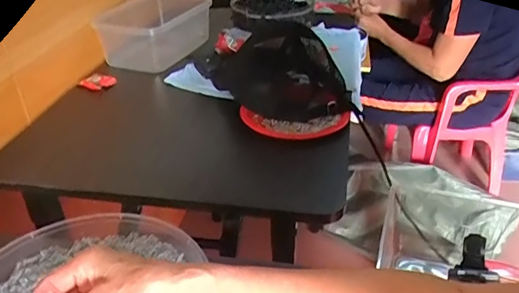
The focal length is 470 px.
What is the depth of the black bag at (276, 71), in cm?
76.7
